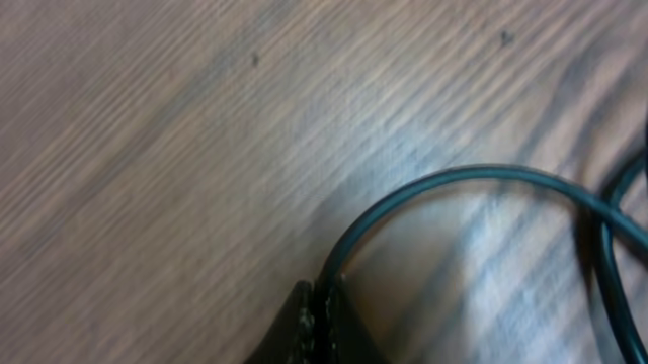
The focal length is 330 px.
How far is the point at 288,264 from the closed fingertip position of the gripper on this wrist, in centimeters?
1.6

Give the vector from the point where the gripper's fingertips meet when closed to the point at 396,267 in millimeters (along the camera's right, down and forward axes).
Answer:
(22, -8, 3)

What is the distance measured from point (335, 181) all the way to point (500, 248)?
0.053m

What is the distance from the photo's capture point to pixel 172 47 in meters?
0.131

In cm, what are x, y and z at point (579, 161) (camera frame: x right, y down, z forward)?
(7.4, -0.6, 9.5)

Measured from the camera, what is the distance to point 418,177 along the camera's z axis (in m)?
0.103

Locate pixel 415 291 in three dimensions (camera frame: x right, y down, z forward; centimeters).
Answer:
(2.6, 3.2, 9.6)

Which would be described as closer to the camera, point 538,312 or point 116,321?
point 538,312

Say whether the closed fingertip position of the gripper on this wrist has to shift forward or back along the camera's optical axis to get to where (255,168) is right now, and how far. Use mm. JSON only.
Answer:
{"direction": "forward", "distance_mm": 18}

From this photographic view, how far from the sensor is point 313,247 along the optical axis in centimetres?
10.4

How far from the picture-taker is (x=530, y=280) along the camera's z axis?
0.298 ft

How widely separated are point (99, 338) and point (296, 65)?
4.61 inches

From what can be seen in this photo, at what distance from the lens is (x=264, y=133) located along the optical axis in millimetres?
116

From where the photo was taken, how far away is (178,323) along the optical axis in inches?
4.24

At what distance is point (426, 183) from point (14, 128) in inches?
6.62

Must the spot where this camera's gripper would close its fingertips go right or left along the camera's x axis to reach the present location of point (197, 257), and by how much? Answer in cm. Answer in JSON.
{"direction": "left", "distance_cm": 4.2}

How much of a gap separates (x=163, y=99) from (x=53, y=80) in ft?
0.186

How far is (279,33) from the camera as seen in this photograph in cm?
12.3

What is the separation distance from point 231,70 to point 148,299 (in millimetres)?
87

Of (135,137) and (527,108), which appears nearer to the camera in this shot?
(527,108)

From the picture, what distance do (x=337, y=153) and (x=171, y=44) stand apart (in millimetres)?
83

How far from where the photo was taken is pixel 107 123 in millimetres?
129

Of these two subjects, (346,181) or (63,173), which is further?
(63,173)

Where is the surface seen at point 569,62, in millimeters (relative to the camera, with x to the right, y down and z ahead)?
(76, -38, 101)

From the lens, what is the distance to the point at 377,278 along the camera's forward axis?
3.87 inches
